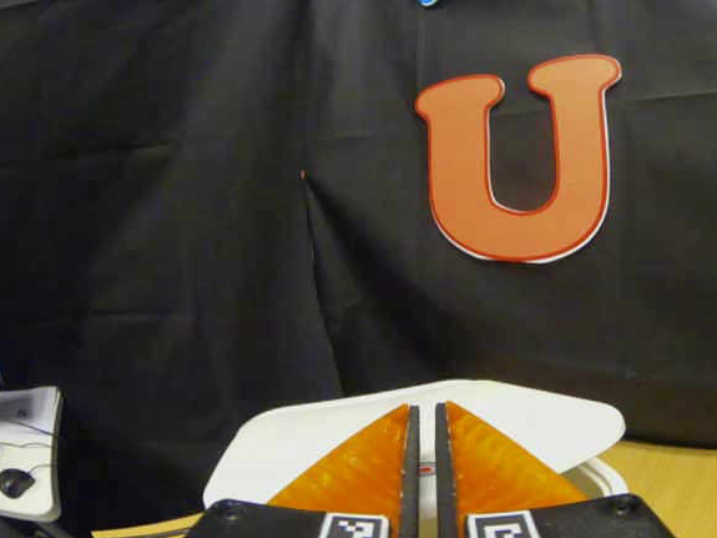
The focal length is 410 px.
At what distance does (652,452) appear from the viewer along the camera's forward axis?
0.53m

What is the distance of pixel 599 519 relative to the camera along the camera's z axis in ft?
0.17

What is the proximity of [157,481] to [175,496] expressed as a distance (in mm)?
52

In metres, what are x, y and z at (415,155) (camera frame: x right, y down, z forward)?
(0.085, -0.199, 0.589)

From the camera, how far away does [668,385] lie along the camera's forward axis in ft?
1.61

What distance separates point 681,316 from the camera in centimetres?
47.3

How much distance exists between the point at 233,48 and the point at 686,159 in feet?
2.76

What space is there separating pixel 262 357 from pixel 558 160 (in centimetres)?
58.5

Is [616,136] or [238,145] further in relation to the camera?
[238,145]

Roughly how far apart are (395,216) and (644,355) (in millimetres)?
477

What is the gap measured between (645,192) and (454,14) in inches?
19.63

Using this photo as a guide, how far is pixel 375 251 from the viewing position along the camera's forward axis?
1.950ft

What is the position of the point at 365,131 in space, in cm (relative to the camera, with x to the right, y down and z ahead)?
(0.6, -25.0, 60.9)

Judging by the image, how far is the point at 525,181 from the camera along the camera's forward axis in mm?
555

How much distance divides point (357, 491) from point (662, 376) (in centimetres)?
66.6

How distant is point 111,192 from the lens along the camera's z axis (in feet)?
2.21

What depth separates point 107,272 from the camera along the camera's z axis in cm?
67.0

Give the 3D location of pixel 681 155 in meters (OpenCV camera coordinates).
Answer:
(0.471, -0.187, 0.423)

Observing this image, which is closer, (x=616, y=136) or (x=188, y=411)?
(x=616, y=136)

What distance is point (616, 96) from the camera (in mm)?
475
